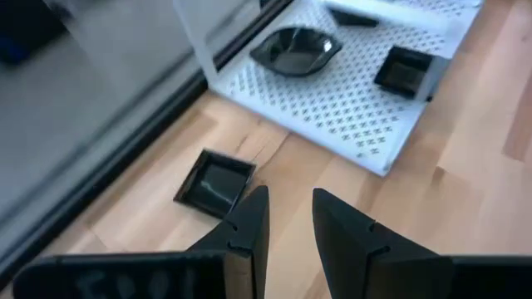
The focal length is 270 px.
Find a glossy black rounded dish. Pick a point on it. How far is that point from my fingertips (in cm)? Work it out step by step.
Where the fingertips would meet: at (293, 199), depth: about 11.0 cm
Glossy black rounded dish: at (298, 49), depth: about 32.7 cm
Ahead = object depth - fingertip depth = 32.7 - 11.0 = 21.7 cm
Right of the fingertips: about 2.6 cm
Down from the fingertips: about -14.4 cm
Total distance = sqrt(ahead^2 + right^2 + down^2) = sqrt(21.7^2 + 2.6^2 + (-14.4)^2) = 26.2 cm
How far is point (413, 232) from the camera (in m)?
0.23
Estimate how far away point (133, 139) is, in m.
0.30
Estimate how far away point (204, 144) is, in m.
0.31
